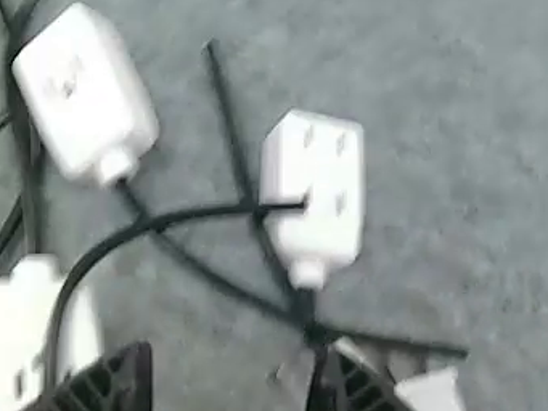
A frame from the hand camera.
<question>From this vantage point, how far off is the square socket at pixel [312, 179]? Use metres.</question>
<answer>0.238 m from the camera.</answer>
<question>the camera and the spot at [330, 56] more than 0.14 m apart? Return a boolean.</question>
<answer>True</answer>
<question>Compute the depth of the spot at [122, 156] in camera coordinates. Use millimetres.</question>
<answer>I'd say 217 mm.</answer>
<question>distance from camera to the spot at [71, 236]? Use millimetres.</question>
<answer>It's about 216 mm away.</answer>
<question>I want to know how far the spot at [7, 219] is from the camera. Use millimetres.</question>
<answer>Roughly 211 mm from the viewpoint.</answer>
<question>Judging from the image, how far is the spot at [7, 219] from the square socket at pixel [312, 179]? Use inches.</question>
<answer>Roughly 3.8 in.</answer>
